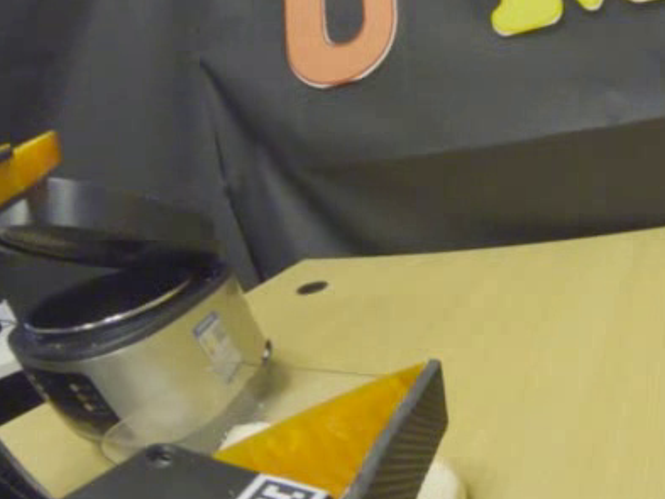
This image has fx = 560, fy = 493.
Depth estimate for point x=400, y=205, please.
97.5 centimetres
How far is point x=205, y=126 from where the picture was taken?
124.0 centimetres
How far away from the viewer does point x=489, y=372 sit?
49.4 centimetres
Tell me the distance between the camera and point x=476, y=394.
46.3 centimetres
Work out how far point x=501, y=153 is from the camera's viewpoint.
79.2 centimetres
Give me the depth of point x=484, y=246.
89.3 centimetres
